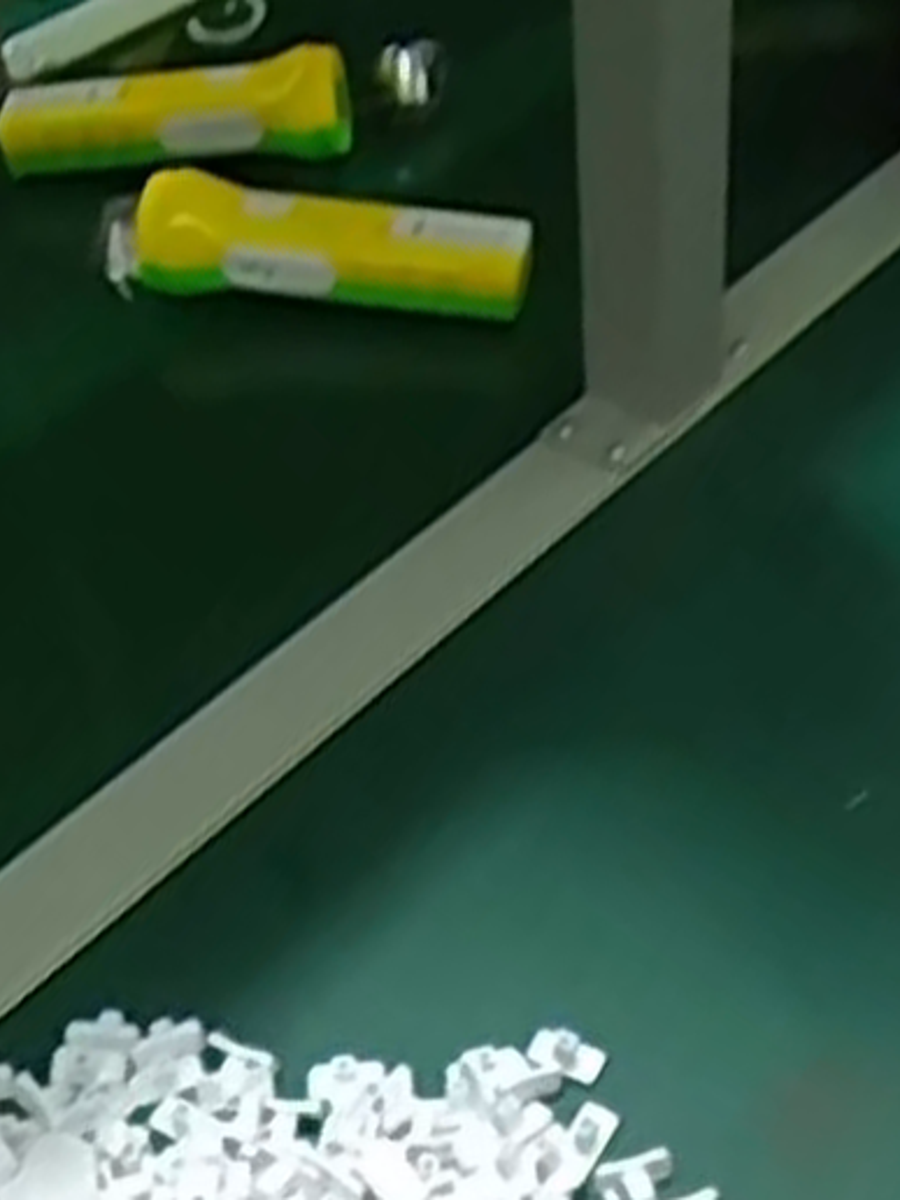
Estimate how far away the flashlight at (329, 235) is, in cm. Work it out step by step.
Edges: (129, 225), (531, 261)
Real span ~ 16.8 cm
Apparent span = sqrt((531 - 129)**2 + (261 - 225)**2) = 404 px
Focal length ~ 1760 px
Distance = focal length * real span / apparent span = 1760 * 16.8 / 404 = 73.2 cm
